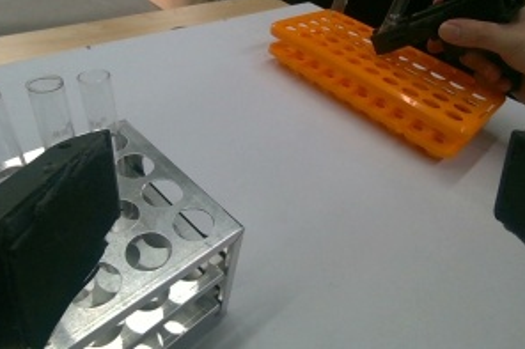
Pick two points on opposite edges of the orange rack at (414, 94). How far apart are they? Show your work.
Real span ≈ 24.1 cm
Edge pixels: (280, 21), (477, 130)
Span in pixels = sqrt((477 - 280)^2 + (130 - 21)^2) = 225 px
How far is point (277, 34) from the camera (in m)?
0.439
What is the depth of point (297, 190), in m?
0.307
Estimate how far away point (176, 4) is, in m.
2.054
